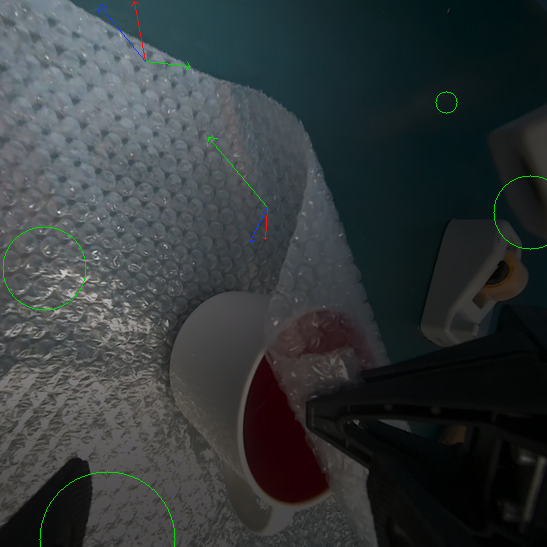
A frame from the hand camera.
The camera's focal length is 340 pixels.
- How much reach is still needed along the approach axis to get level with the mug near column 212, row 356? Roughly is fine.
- The along-axis distance from the fingertips to the mug near column 212, row 356 works out to 56 millimeters.
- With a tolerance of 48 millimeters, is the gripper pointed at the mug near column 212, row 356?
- Yes.
